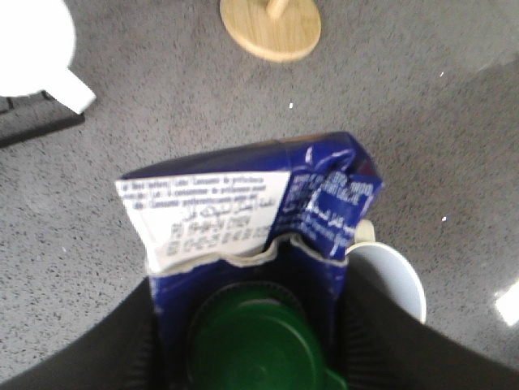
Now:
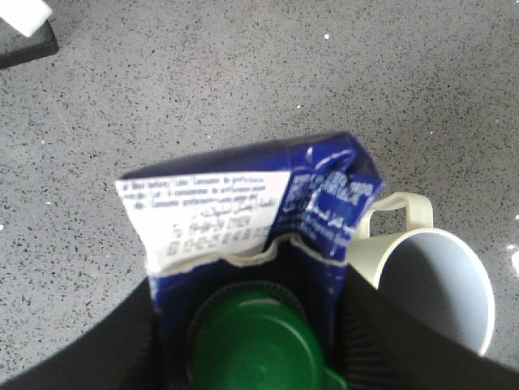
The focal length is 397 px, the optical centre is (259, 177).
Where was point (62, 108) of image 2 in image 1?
[87, 164]
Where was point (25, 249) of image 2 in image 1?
[57, 275]
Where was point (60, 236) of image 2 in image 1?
[84, 264]
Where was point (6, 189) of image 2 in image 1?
[43, 227]
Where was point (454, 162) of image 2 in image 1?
[399, 199]
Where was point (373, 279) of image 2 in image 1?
hidden
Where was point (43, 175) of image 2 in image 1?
[72, 215]
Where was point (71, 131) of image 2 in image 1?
[94, 181]
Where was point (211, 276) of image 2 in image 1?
on the gripper
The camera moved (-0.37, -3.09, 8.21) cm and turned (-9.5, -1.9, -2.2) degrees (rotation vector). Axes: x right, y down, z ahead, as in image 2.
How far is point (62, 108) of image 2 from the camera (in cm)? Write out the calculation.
Match in image 1: (87, 164)
Lens distortion: small
Without the rotation = (87, 164) rotated by (9.5, 1.9, 2.2) degrees = (101, 91)
Disparity in x = 101 - 62 = 39 px
Pixels from centre = 101 - 259 = -158 px
Depth = (focal length * move right - pixels from centre * move ahead) / disparity = (397 * (-0.37) - (-158) * 8.21) / 39 = (-146.89 - (-1297.18)) / 39 = 1150.29 / 39 = 29.5 cm
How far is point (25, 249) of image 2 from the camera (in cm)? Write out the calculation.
Match in image 1: (57, 275)
Lens distortion: small
Without the rotation = (57, 275) rotated by (9.5, 1.9, 2.2) degrees = (76, 199)
Disparity in x = 76 - 25 = 51 px
Pixels from centre = 76 - 259 = -183 px
Depth = (focal length * move right - pixels from centre * move ahead) / disparity = (397 * (-0.37) - (-183) * 8.21) / 51 = (-146.89 - (-1502.43)) / 51 = 1355.54 / 51 = 26.6 cm
